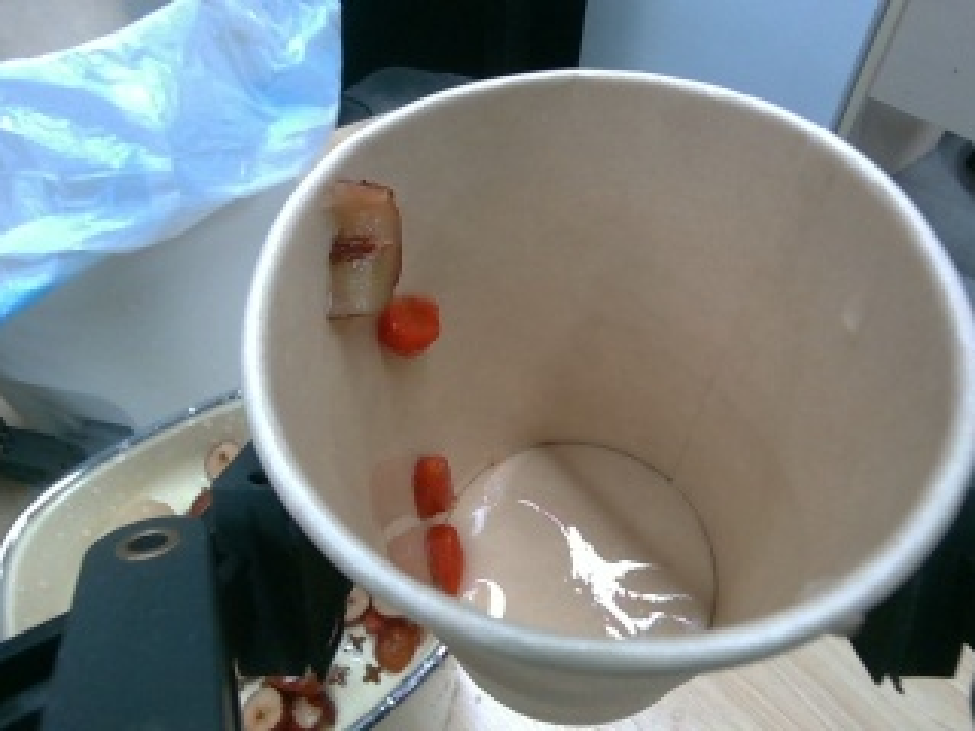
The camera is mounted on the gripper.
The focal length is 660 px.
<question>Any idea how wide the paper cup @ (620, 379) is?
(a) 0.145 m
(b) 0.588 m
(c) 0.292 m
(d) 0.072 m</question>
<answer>d</answer>
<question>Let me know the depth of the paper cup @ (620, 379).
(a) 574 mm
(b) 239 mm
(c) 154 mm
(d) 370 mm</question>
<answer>c</answer>
